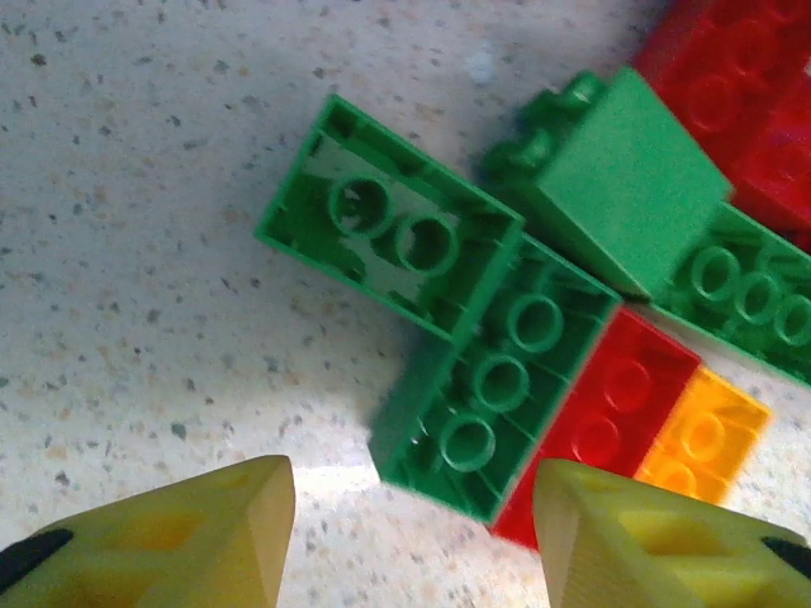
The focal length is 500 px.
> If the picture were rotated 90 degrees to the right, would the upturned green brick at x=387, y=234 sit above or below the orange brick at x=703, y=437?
Above
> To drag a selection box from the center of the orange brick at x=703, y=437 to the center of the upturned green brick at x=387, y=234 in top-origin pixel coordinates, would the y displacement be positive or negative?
Negative
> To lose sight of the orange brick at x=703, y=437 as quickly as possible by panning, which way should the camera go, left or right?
Left
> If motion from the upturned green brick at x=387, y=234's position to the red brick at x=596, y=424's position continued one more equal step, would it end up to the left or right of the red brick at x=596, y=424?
Right
